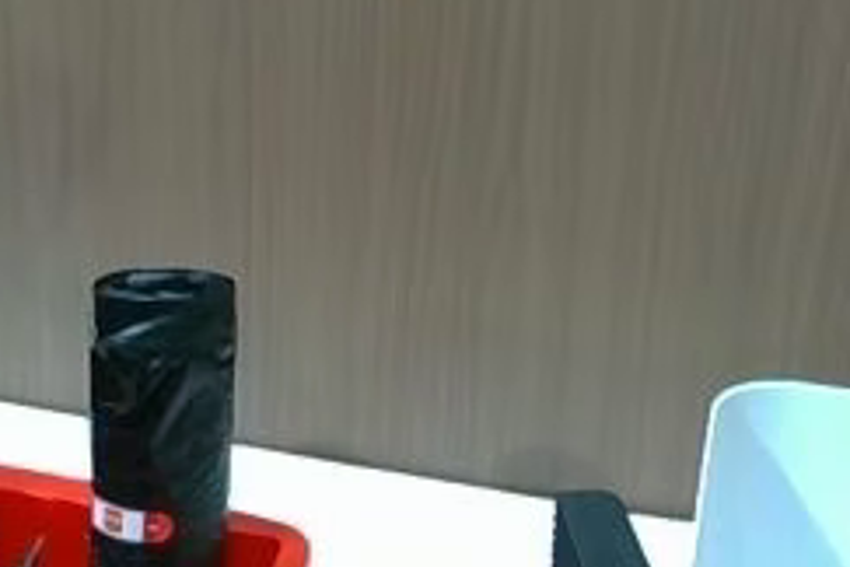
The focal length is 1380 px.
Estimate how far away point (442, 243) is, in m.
0.59
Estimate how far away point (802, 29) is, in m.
0.52
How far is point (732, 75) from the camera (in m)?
0.53
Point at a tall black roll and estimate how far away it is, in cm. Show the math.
Position in the image: (159, 320)
Endpoints: (96, 521), (222, 521)
Size in pixels = 222 - 96 = 126 px
Actual size ~ 4.0 cm
Depth = focal length * actual size / size in pixels = 1380 * 4.0 / 126 = 43.8 cm
